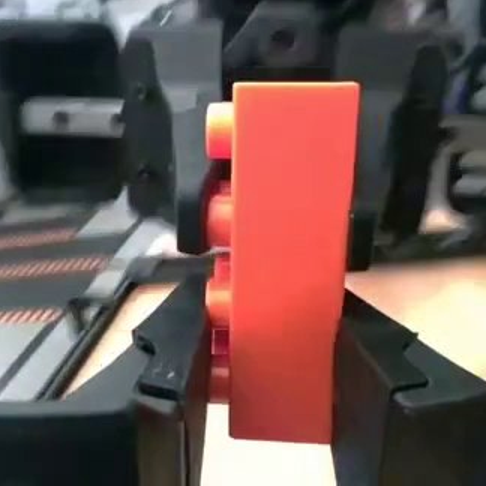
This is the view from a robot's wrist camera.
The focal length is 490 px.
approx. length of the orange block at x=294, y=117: 6.3 centimetres.
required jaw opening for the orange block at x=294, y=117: 1.9 centimetres.
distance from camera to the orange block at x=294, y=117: 7.8 centimetres.
